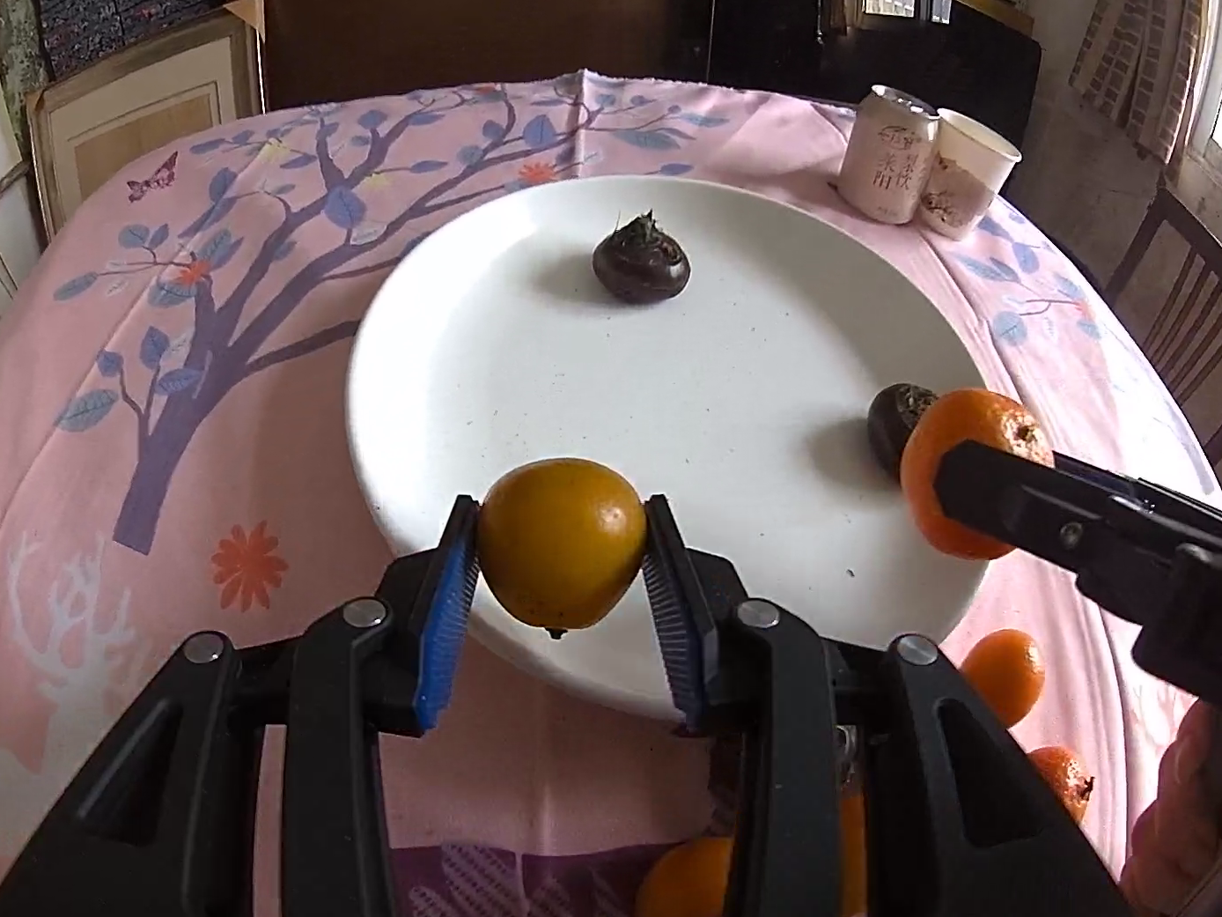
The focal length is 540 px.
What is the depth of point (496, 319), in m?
0.229
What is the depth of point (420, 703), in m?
0.065
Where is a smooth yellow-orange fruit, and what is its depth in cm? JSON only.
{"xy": [563, 558], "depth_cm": 9.7}
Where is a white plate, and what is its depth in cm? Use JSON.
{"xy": [479, 399], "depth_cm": 20.1}
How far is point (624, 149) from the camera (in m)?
0.363
